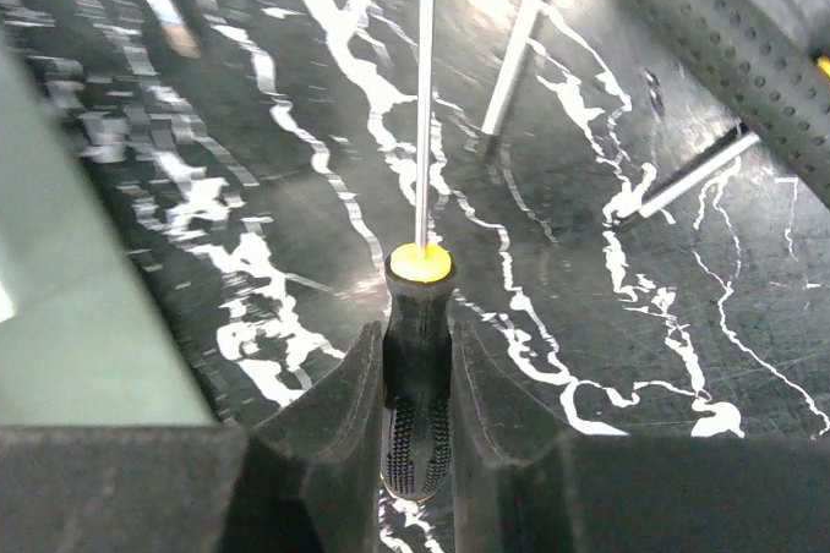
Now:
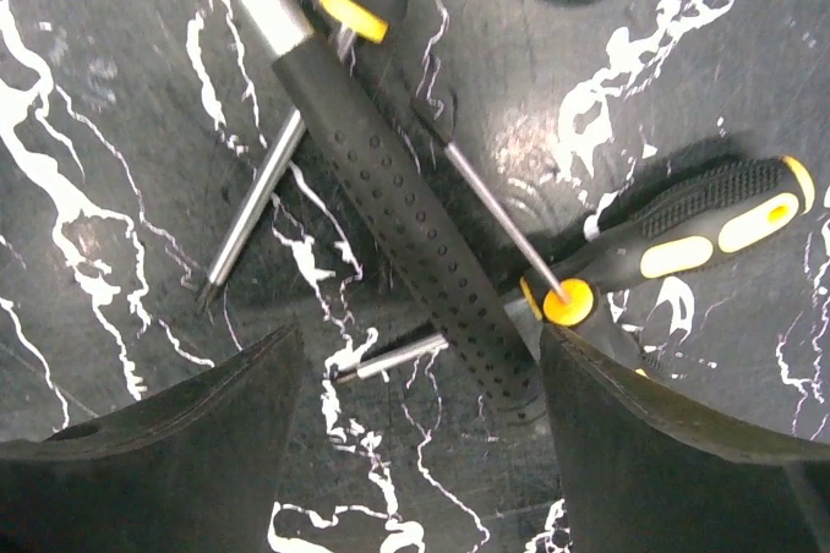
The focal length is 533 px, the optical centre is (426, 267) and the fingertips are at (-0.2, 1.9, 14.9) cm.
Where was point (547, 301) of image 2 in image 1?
out of view
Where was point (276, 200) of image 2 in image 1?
[537, 46]
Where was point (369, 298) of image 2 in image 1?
[641, 129]
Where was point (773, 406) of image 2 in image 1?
out of view
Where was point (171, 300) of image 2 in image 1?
[463, 168]
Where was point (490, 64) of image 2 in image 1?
out of view
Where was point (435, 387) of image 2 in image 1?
[728, 224]
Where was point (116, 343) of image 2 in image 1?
[426, 218]
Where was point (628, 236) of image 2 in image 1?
out of view
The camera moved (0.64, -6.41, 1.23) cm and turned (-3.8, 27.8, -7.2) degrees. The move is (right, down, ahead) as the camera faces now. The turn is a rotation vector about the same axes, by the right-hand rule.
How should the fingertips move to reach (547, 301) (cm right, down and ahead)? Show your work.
Match in image 1: out of view, so can't triangulate
Depth by eye ≈ 15.4 cm
Right of the camera = (x - centre x) · depth / focal length = (547 - 426) · 15.4 / 533 = 3.5 cm
Down from the camera = (y - centre y) · depth / focal length = (301 - 267) · 15.4 / 533 = 1.0 cm
Offset = (right, down, depth) - fingertips = (3.5, 1.0, 15.4) - (-0.2, 1.9, 14.9) = (3.7, -0.9, 0.5) cm
Would closing now pinch that exact spot? maybe
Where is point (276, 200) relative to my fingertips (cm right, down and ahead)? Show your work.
Match in image 1: (537, 46)
Lens distortion: small
Corrected for the turn = (537, 46) rotated by (3.8, -27.8, 7.2) degrees = (304, 1)
Shift in y = 1 - 200 = -199 px
Pixels from centre = 1 - 267 = -266 px
Depth = (focal length · move down - pixels from centre · move ahead) / shift = (533 · (-6.41) - (-266) · 1.23) / (-199) = (-3416.53 - (-327.18)) / (-199) = -3089.35 / (-199) = 15.5 cm
Right of the camera = (x - centre x) · depth / focal length = (276 - 426) · 15.5 / 533 = -4.4 cm
Down from the camera = (y - centre y) · depth / focal length = (200 - 267) · 15.5 / 533 = -1.9 cm
Offset = (right, down, depth) - fingertips = (-4.4, -1.9, 15.5) - (-0.2, 1.9, 14.9) = (-4.2, -3.8, 0.6) cm
Would closing now pinch that exact spot? no
